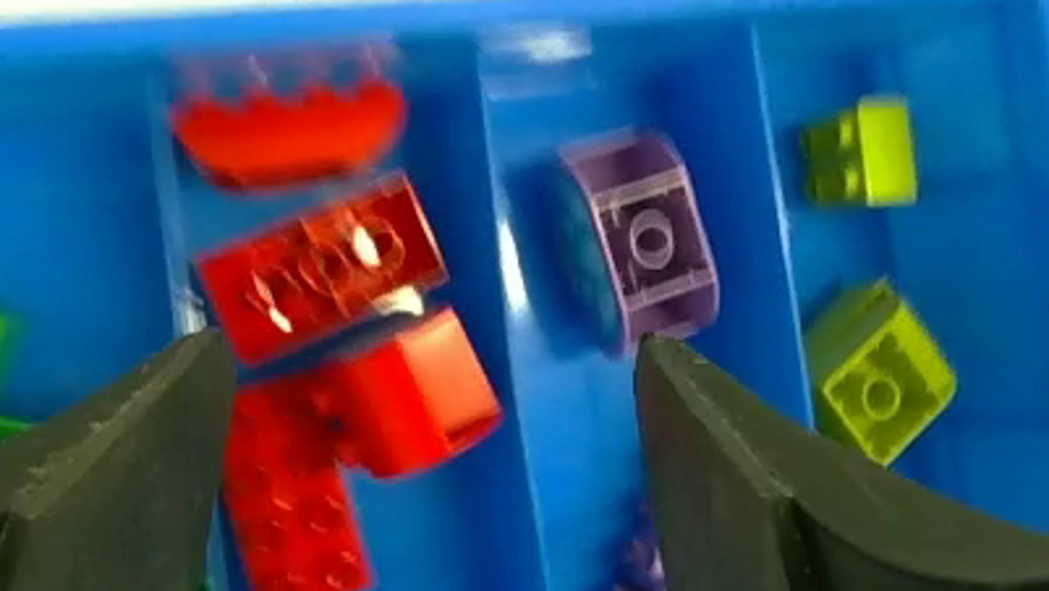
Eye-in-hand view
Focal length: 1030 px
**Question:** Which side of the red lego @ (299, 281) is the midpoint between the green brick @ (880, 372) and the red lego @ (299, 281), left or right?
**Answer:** Right

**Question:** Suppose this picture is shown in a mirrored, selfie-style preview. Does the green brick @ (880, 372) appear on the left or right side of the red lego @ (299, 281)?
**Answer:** Left

